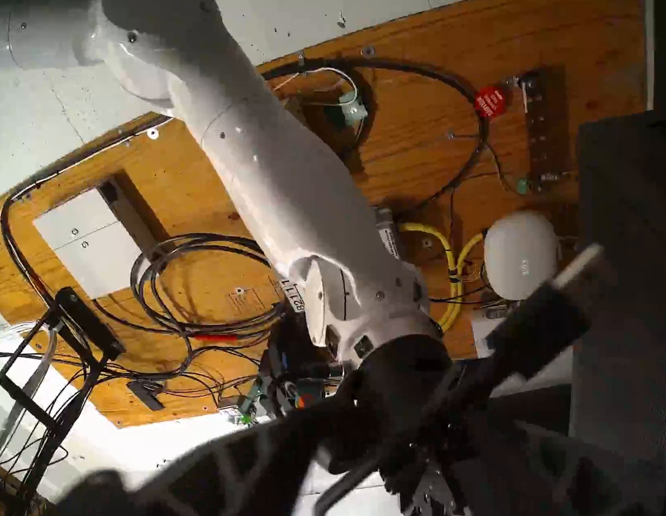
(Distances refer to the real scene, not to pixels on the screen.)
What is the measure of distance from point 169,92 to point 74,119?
3.384 ft

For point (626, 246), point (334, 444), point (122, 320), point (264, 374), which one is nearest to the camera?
point (626, 246)

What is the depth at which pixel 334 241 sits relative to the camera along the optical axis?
321 millimetres

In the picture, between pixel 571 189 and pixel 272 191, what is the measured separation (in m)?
1.048

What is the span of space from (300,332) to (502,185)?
33.16 inches

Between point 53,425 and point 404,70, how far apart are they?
62.03 inches

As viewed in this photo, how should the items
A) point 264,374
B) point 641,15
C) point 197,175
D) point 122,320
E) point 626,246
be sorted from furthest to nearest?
point 122,320 > point 264,374 > point 197,175 > point 641,15 > point 626,246

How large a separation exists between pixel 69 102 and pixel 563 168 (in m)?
1.409

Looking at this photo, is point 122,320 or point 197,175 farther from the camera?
point 122,320

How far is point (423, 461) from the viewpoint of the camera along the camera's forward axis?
0.680ft

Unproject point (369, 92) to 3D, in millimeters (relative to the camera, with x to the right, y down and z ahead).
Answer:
(88, -419, 1019)

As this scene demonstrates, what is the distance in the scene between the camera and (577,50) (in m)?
0.891

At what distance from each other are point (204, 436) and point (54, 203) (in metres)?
1.302

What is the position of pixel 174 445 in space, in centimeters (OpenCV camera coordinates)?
(-87.6, 99.1, 207.4)

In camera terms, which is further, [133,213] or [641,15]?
[133,213]

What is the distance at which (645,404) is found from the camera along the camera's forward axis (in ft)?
0.565

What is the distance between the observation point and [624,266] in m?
0.180

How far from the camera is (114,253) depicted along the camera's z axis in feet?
4.190

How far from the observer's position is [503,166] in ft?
3.503

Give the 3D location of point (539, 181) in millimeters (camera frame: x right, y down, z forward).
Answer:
(580, -229, 1068)

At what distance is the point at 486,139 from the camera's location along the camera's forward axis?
1.036 metres

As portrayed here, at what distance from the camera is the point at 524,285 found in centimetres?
109.7

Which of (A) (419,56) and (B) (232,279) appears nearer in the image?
(A) (419,56)
